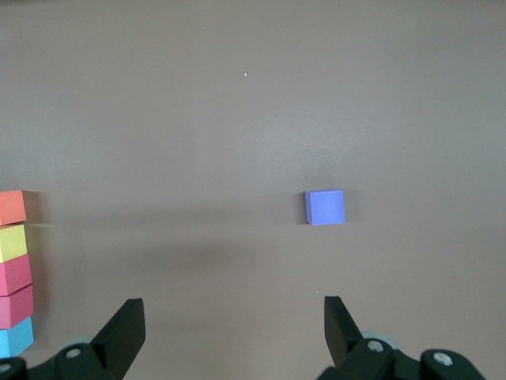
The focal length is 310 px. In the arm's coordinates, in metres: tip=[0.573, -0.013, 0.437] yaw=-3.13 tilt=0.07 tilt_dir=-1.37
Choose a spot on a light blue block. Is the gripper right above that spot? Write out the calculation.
Light blue block: at (324, 203)
Spot straight below the gripper: (250, 210)
Offset right in the picture ≈ 0.134 m
Offset up in the picture ≈ 0.015 m
Picture right, in the arm's axes = (cos(yaw), sin(yaw)) = (cos(-3.13), sin(-3.13)) = (-1.000, -0.012)
Picture up, in the arm's axes = (-sin(yaw), cos(yaw)) = (0.012, -1.000)
Move = offset right * picture right + offset up * picture up = 0.134 * (-1.000, -0.012) + 0.015 * (0.012, -1.000) = (-0.134, -0.017) m
New position = tip + move = (0.573, -0.013) + (-0.134, -0.017) = (0.439, -0.030) m
Length of the move = sqrt((-0.134)^2 + (-0.017)^2) = 0.135 m
Lined up (within 0.02 m)? 0.135 >= 0.02, so no
